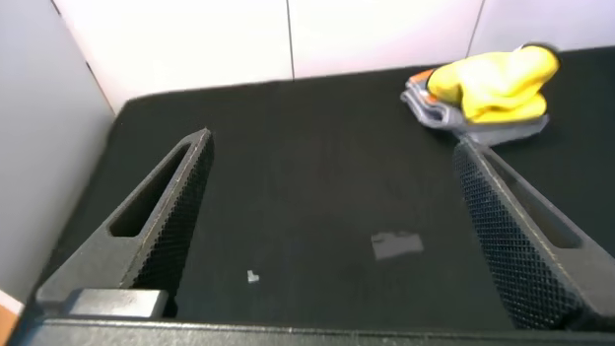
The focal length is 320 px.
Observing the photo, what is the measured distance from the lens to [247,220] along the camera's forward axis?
0.434 metres

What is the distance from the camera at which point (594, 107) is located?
58.6cm

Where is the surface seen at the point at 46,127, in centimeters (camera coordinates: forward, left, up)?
(49.6, 41.3, 7.2)

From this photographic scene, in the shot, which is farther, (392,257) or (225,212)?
(225,212)

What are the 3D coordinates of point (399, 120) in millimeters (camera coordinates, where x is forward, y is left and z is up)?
(586, -169, 96)

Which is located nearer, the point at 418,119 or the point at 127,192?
the point at 127,192

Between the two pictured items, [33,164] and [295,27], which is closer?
[33,164]

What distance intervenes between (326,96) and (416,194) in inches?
12.09

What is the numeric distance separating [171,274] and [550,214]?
10.4 centimetres

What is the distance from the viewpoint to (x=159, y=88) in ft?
2.176

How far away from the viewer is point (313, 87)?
2.265ft

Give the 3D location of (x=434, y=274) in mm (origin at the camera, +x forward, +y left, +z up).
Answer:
(358, -142, -114)

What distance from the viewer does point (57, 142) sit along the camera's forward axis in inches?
20.26

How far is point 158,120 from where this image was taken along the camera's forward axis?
0.633 m

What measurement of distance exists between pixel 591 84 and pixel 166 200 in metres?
0.855

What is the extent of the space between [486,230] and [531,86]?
47.8 centimetres

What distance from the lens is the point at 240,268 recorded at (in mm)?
379

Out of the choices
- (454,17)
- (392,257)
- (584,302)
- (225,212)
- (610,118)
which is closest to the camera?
(584,302)

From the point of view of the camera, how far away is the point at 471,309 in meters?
0.327

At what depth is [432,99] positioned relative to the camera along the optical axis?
1.786 feet

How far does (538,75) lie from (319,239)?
1.267 feet

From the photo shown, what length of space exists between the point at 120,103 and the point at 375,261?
618mm

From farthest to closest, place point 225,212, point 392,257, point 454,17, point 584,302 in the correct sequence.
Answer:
point 454,17, point 225,212, point 392,257, point 584,302
